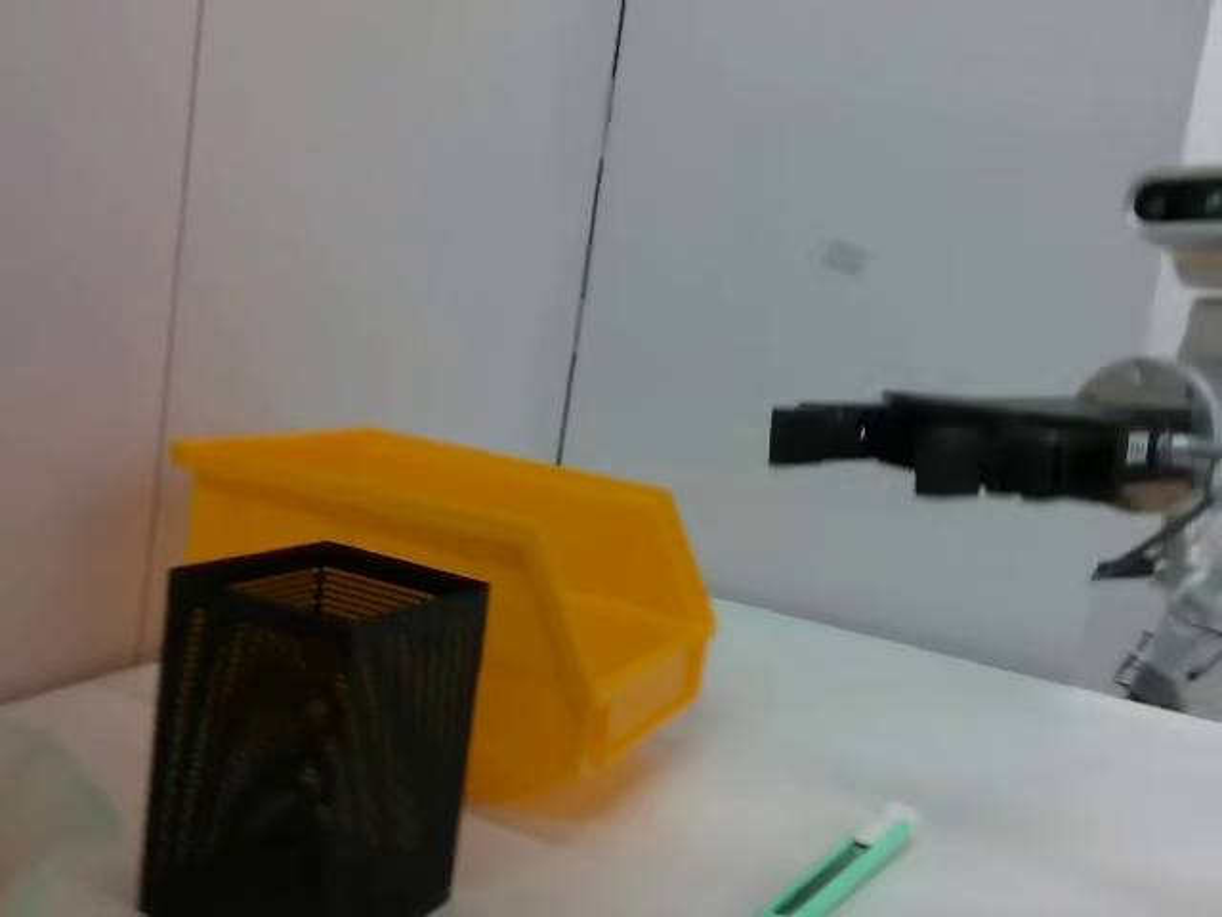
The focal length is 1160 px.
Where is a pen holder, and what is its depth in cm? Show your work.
Location: (317, 738)
Edge pixels: (156, 721), (468, 752)
Size in the image = sqrt((468 - 156)^2 + (752 - 721)^2) = 314 px
Physical size: about 9.5 cm
Distance = focal length * physical size / size in the image = 1160 * 9.5 / 314 = 35.1 cm
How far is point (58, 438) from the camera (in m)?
0.517
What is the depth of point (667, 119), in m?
0.868
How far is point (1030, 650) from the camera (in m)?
0.800
